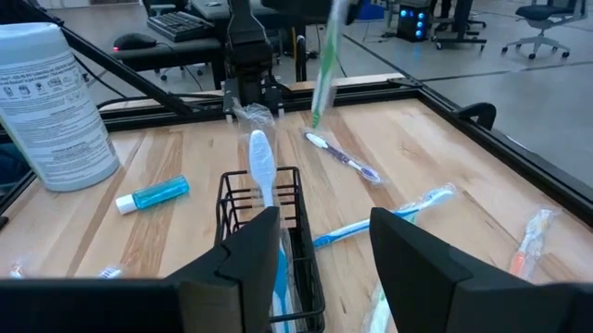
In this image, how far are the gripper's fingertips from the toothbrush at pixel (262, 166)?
6.8 centimeters
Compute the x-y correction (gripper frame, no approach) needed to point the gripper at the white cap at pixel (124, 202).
Left: 23.5 centimeters, then down: 12.3 centimeters
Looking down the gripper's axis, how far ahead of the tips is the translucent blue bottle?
26.0 centimeters
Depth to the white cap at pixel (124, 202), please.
38.9 centimeters
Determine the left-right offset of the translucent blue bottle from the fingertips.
Left: 20.9 centimeters
